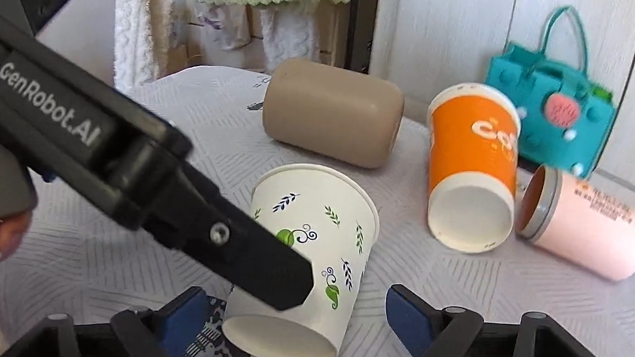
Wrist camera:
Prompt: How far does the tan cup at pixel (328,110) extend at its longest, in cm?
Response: 10.7 centimeters.

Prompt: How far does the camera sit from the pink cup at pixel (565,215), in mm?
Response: 208 millimeters.

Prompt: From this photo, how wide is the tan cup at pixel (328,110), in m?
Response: 0.071 meters.

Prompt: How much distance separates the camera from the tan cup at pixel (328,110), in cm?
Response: 27.2 centimeters.

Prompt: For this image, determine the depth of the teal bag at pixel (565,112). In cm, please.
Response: 56.8 centimeters.

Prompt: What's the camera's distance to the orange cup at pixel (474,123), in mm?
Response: 245 millimeters.

